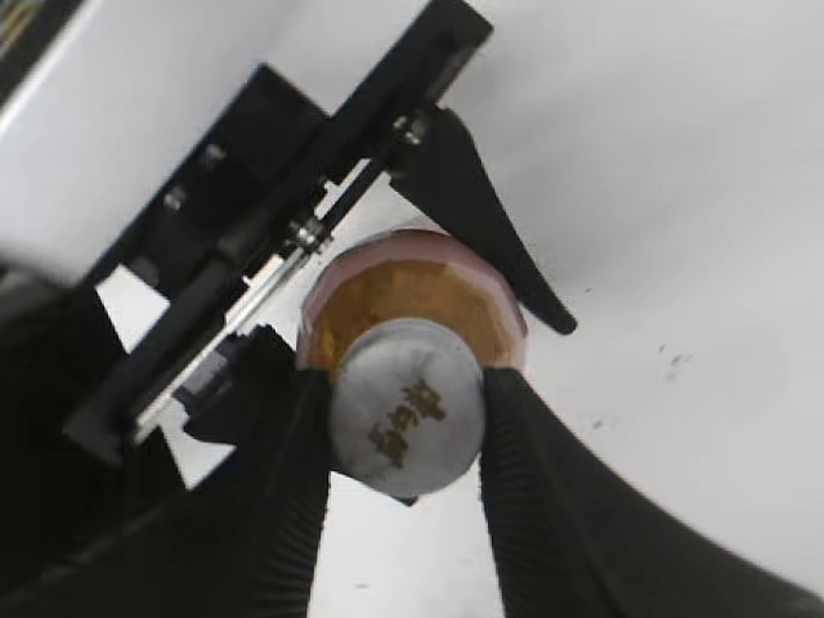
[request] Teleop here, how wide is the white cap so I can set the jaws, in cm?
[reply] 2.6 cm
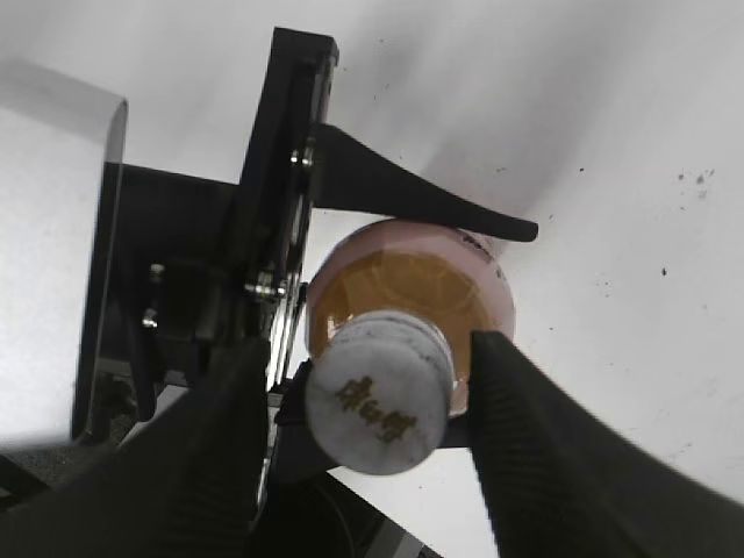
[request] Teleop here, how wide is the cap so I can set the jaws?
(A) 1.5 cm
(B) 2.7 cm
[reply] (B)
